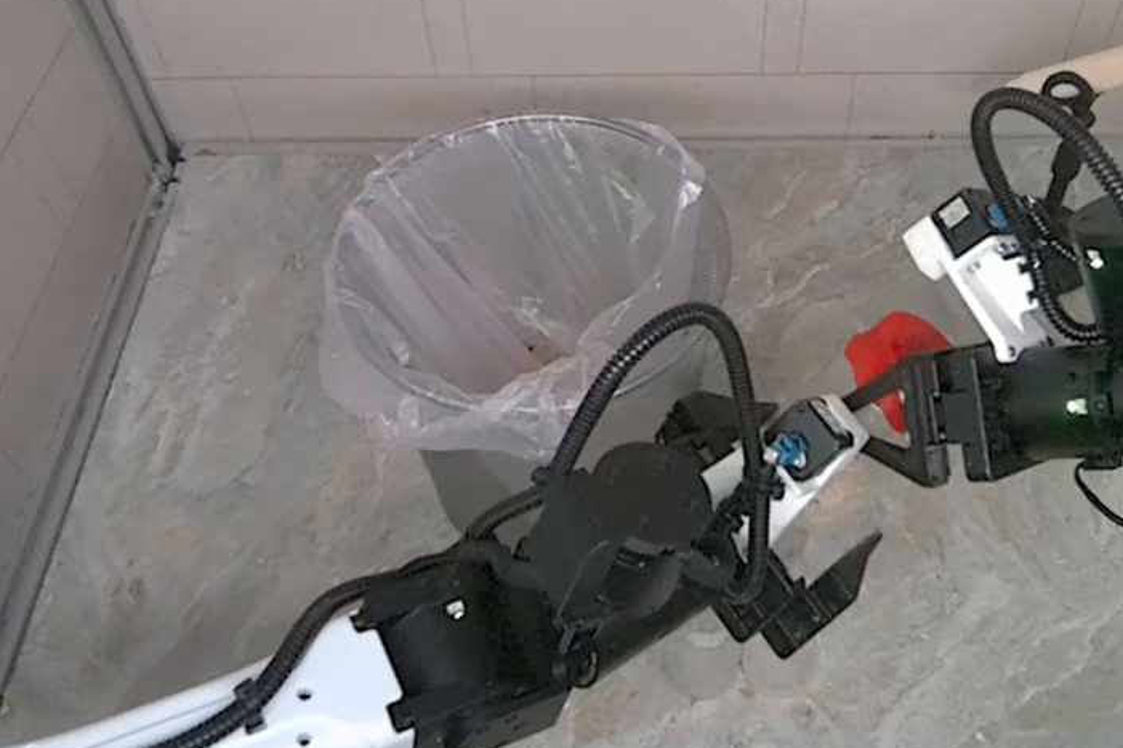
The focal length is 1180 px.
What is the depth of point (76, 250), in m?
1.086
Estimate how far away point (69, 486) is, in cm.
98.3
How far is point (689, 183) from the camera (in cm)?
81.6
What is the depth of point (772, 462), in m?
0.553
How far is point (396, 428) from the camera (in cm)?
73.1
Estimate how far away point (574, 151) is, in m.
0.868
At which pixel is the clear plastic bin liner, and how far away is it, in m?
(466, 266), 0.889 m
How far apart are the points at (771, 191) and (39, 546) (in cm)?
72.5
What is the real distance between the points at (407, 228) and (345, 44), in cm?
39.6
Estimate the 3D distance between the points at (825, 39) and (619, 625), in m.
0.745
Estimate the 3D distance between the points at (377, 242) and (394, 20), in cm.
40.7
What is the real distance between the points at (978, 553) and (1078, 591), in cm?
8.0
